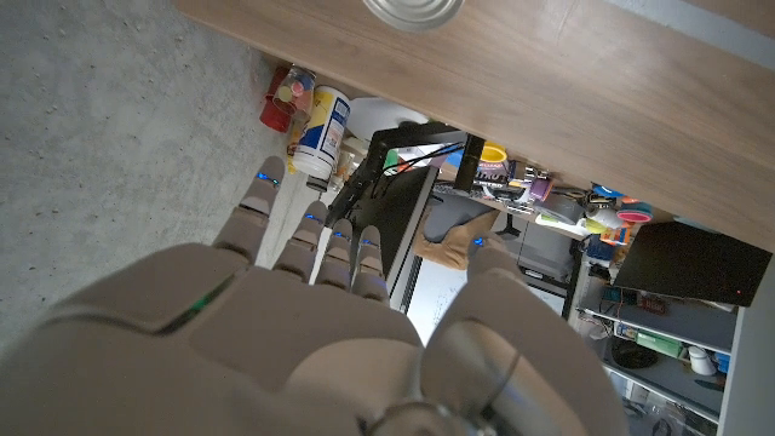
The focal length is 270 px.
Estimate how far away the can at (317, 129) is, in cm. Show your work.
Real size ≈ 9.5 cm
Edges: (305, 126), (341, 137)
Size in the image = sqrt((341 - 305)^2 + (137 - 126)^2) = 38 px
Depth = focal length * real size / size in the image = 270 * 9.5 / 38 = 67.5 cm
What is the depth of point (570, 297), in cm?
205.1
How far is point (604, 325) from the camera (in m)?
1.93
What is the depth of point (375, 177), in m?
0.66
